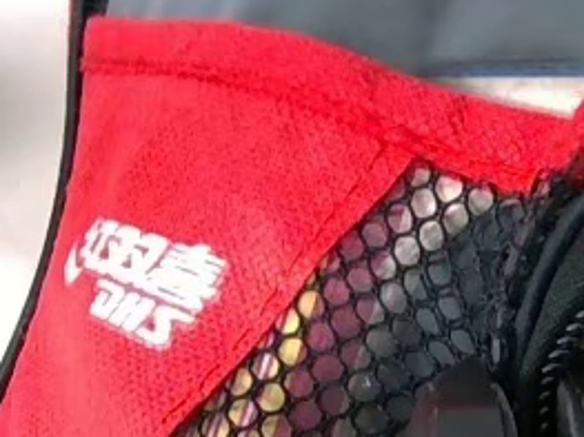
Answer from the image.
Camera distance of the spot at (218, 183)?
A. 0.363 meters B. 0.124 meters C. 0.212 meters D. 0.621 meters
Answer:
B
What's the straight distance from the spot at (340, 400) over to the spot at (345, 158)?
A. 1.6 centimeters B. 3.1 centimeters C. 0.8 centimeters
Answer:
B
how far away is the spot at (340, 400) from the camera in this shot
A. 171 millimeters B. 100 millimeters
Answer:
B
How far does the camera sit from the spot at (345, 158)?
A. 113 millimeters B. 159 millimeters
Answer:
A
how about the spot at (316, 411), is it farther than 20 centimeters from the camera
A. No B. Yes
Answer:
A
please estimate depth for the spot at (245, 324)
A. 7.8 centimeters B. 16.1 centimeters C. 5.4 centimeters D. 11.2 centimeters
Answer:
D
